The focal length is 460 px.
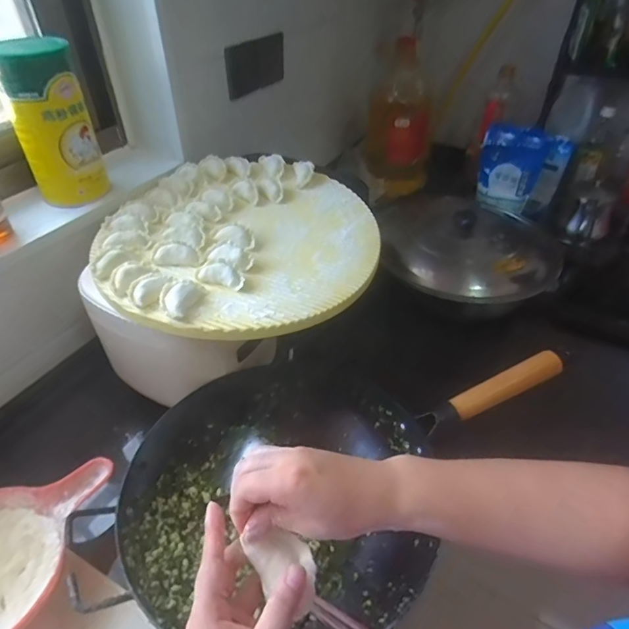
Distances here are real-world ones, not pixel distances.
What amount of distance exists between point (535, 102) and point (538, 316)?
56.3cm

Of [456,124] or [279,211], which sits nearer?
[279,211]

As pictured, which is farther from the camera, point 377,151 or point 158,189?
point 377,151

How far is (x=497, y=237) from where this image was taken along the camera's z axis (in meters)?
0.81

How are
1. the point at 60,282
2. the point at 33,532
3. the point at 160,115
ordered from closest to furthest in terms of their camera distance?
the point at 33,532
the point at 60,282
the point at 160,115

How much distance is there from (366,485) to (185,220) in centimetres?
47.8

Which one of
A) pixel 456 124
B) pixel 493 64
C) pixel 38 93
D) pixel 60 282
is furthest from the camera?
pixel 456 124

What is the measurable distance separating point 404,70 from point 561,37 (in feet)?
1.10

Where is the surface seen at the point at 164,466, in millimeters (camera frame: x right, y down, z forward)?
(-184, 187, 569)

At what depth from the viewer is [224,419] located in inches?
34.32

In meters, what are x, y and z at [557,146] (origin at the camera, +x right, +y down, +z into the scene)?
(0.514, -0.356, 0.978)

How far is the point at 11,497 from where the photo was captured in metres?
0.54

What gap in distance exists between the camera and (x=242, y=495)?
12.28 inches

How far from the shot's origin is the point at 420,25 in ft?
3.69

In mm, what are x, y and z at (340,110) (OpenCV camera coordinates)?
(69, -541, 1227)

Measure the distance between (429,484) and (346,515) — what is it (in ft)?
0.20

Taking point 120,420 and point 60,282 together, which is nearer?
point 60,282

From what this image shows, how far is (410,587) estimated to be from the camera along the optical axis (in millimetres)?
453

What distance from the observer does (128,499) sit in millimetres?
499

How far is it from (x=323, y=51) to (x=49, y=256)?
2.833ft

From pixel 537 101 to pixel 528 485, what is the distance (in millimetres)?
1081

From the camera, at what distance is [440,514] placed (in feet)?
1.03

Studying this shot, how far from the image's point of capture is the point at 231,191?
729mm
